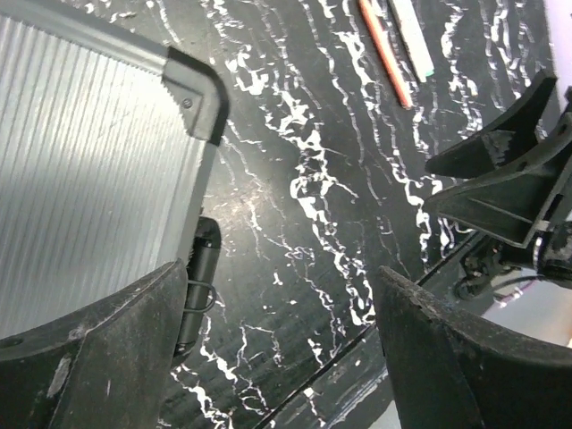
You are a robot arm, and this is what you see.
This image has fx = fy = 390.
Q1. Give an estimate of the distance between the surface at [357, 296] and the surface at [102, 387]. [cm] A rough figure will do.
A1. Roughly 42 cm

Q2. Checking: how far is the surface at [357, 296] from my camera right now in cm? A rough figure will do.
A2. Roughly 47 cm

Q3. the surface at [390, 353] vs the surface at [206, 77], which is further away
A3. The surface at [206, 77]

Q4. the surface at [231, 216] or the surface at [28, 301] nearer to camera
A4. The surface at [28, 301]

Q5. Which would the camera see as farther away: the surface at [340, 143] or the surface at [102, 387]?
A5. The surface at [340, 143]

